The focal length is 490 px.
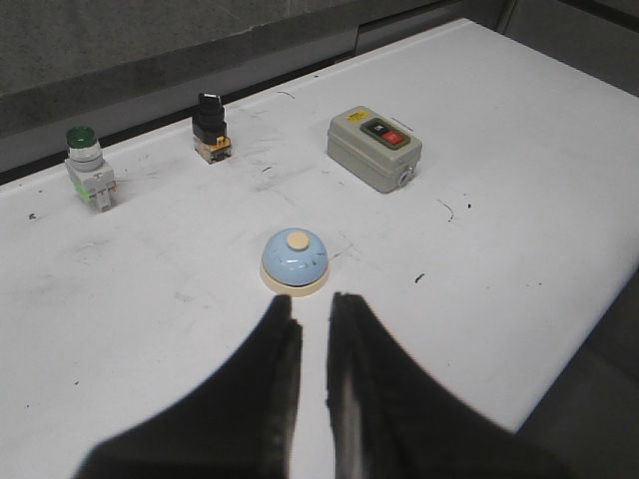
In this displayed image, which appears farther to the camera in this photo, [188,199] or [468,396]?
[188,199]

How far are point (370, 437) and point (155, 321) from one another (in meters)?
0.359

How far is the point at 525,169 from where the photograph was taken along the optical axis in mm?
612

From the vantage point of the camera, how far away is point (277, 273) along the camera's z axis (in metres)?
0.423

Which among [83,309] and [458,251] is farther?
[458,251]

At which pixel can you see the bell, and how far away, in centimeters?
[295, 259], 41.9 centimeters

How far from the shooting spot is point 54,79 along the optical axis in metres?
0.459

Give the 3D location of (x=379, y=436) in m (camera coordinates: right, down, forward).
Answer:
(0.008, 0.031, 0.070)

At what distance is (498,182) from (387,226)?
0.168 meters

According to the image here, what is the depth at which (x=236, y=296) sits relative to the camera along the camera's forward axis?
1.398 ft

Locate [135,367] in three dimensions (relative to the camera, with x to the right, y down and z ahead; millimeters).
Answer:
(-139, 113, 370)

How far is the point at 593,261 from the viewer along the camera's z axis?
0.506m

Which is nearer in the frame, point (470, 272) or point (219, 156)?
point (470, 272)

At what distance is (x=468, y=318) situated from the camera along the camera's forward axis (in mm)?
438

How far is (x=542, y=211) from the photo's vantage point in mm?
557

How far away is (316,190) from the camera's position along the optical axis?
0.538 metres

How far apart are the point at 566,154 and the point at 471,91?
0.170m

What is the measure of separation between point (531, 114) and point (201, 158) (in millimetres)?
472
